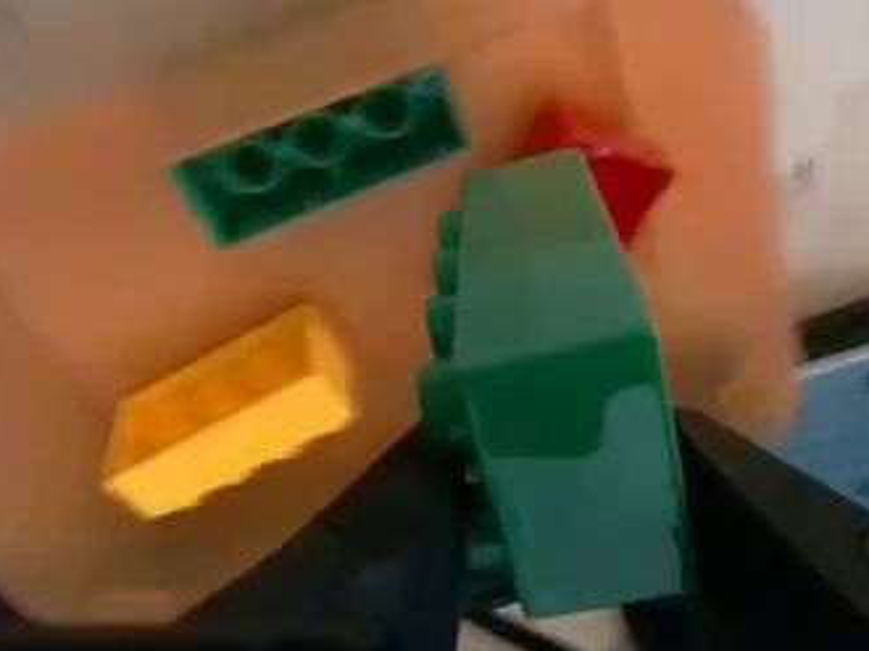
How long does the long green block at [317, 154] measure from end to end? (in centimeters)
about 6.2 centimeters
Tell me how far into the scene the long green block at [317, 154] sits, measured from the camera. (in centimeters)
about 18.8 centimeters
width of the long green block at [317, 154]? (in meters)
about 0.021 meters
